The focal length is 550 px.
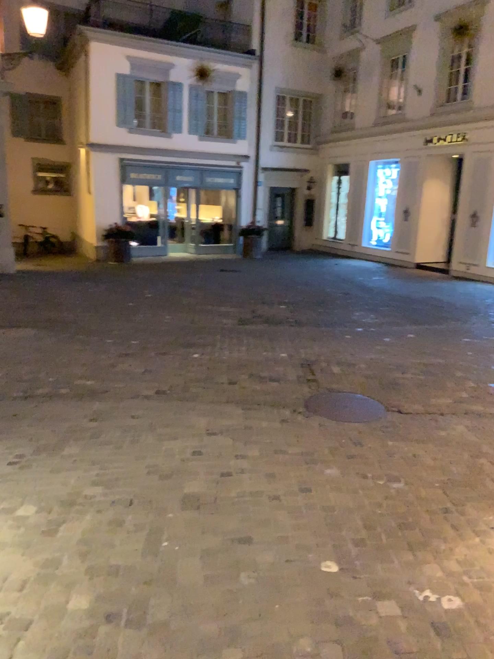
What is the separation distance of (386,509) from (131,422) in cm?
215

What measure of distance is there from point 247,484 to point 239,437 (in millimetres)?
739

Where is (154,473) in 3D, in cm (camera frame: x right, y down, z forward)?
(-60, 99, 357)

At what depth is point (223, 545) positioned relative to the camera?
9.22 feet

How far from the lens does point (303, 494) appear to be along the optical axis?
337cm

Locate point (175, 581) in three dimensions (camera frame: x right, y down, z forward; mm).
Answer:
(-327, 1195, 2518)

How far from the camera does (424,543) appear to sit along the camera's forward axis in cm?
289

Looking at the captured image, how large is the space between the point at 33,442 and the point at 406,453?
2724mm

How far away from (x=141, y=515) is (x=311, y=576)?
3.36 ft

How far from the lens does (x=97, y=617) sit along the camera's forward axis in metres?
2.28

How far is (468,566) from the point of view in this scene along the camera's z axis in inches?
106

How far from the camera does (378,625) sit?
90.1 inches

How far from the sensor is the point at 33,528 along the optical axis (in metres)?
2.91

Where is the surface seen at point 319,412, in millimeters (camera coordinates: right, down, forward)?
(642, 787, 4801)

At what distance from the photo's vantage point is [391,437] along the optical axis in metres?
4.28

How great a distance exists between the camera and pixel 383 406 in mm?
4949
